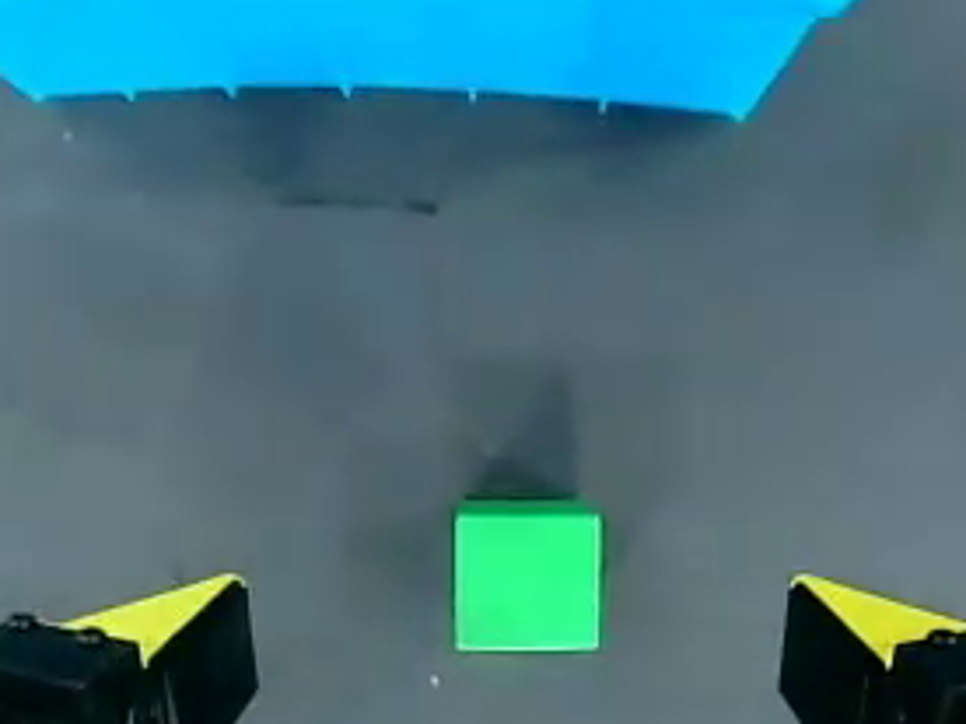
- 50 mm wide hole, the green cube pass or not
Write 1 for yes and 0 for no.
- 1
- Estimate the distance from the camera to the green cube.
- 142 mm
